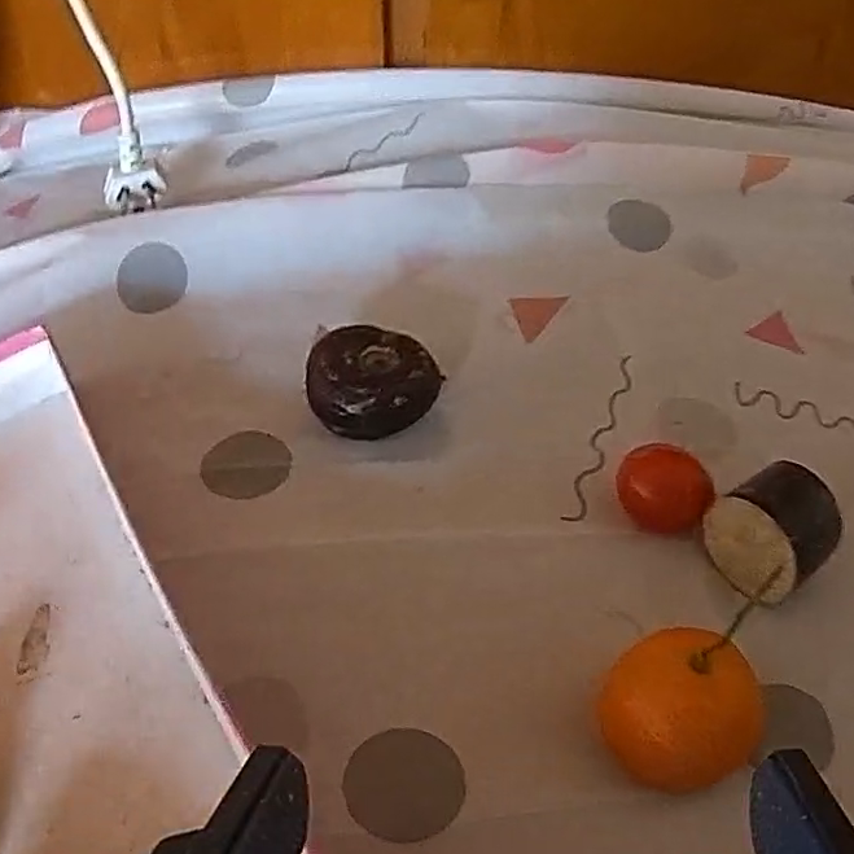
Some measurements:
1. Select the object that is smaller in real life: the dark round fruit at pixel (371, 384) or the small red fruit at pixel (665, 489).
The small red fruit
2. What 3D move in camera directions (left/right, up/down, forward/back) takes the small red fruit at pixel (665, 489) to the position of the dark round fruit at pixel (371, 384)?
9.2 cm to the left; 3.5 cm up; 1.3 cm forward
